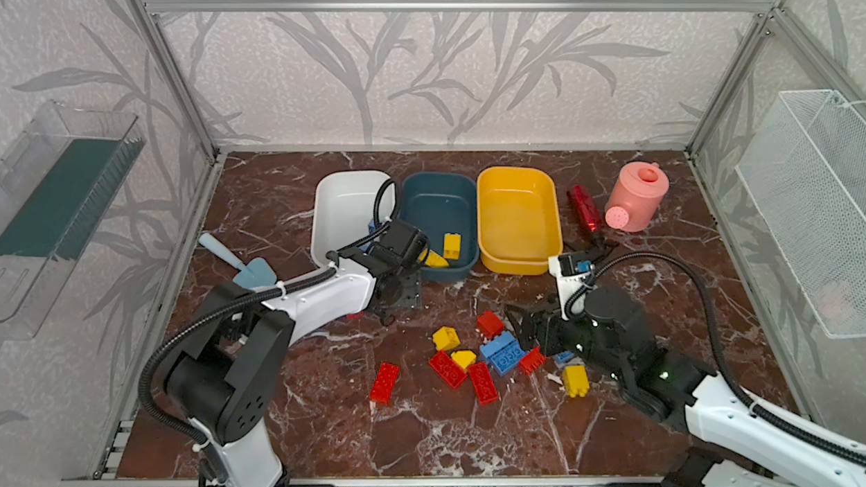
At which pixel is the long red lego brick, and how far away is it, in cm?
(386, 381), 86.1 cm
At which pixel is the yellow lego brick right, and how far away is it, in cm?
(576, 378), 84.5 cm
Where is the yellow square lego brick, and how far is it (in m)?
(446, 339), 0.908 m
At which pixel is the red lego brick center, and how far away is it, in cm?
(452, 373), 87.2 cm
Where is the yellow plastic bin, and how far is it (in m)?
(519, 218), 1.087 m
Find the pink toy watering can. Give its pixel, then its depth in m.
(640, 187), 1.005 m
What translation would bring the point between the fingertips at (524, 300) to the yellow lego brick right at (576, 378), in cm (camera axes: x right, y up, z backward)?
9.2, -13.5, -3.1
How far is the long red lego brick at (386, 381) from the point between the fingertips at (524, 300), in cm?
27.0
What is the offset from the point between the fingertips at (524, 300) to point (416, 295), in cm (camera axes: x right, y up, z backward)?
-17.3, 0.1, -3.8
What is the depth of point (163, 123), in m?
1.080
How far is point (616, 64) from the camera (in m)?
1.106
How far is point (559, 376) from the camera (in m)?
0.881
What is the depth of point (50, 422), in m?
0.766
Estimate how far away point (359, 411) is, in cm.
84.8
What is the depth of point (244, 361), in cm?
47.6
